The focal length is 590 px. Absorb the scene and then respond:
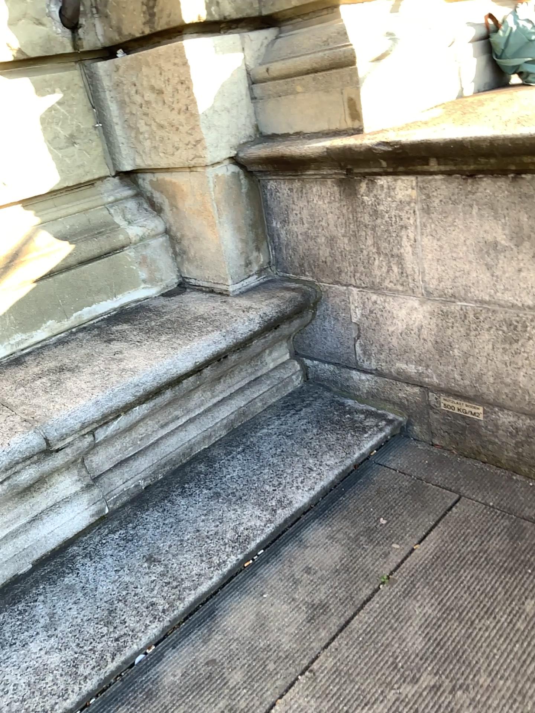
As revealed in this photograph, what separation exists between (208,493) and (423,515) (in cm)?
81

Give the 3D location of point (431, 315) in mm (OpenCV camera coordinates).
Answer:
(639, -131, 2277)

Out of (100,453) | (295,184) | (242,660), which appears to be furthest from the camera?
(295,184)

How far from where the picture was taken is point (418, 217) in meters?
2.13

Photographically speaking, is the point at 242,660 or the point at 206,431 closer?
the point at 242,660

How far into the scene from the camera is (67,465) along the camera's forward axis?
2.03 metres

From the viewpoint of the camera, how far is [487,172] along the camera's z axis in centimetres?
186

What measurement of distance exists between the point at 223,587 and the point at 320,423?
2.92 feet

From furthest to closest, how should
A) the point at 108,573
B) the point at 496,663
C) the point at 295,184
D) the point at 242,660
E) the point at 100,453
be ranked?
the point at 295,184 → the point at 100,453 → the point at 108,573 → the point at 242,660 → the point at 496,663

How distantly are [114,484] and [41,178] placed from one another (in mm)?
1274

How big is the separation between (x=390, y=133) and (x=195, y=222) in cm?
95

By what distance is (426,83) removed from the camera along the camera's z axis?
236cm

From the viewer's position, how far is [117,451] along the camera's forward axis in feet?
7.58

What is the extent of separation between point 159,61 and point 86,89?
0.38m

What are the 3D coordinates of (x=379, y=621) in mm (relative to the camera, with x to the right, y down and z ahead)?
(341, 824, 1784)

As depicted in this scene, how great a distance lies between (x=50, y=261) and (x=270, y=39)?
1287mm

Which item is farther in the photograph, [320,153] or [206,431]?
[206,431]

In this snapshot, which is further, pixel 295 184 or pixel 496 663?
pixel 295 184

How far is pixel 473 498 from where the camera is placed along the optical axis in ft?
7.20

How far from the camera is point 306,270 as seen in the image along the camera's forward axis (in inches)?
106

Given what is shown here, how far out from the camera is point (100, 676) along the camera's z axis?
1.65 metres

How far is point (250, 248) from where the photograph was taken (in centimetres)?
267

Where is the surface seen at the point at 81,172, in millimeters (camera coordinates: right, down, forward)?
(-807, -767, 2568)
